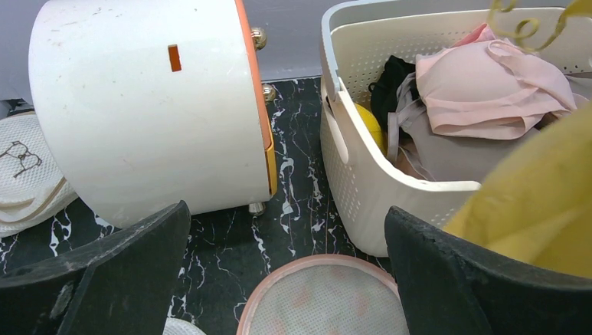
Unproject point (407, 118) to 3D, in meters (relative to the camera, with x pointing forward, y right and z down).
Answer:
(0.378, 0.125, -0.055)

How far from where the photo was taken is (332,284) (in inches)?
15.36

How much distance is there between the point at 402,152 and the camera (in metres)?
0.368

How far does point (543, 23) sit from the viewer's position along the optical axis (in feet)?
1.456

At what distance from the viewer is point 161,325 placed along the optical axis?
11.9 cm

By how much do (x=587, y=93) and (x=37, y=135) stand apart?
2.358 feet

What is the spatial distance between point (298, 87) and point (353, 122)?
325 mm

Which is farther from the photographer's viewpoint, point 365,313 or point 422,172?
point 365,313

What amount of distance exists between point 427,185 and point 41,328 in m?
0.238

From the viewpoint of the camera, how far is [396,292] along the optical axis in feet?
1.253

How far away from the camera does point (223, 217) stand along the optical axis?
438 millimetres

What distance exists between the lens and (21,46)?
48.8 centimetres

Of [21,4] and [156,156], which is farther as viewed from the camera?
[21,4]

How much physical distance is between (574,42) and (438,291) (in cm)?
51.6

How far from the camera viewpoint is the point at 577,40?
0.438 m

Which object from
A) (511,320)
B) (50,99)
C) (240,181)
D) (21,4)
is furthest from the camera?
(21,4)

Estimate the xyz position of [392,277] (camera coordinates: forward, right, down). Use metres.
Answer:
(0.400, 0.117, 0.134)

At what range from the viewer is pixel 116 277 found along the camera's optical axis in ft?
0.288

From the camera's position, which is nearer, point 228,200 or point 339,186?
point 228,200

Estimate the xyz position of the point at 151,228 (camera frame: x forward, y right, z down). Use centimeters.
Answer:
(11.1, -4.9, 2.1)

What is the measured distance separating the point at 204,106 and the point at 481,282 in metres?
0.226

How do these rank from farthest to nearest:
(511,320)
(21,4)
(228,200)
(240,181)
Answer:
(21,4) → (228,200) → (240,181) → (511,320)

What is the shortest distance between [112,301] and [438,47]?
0.489 meters
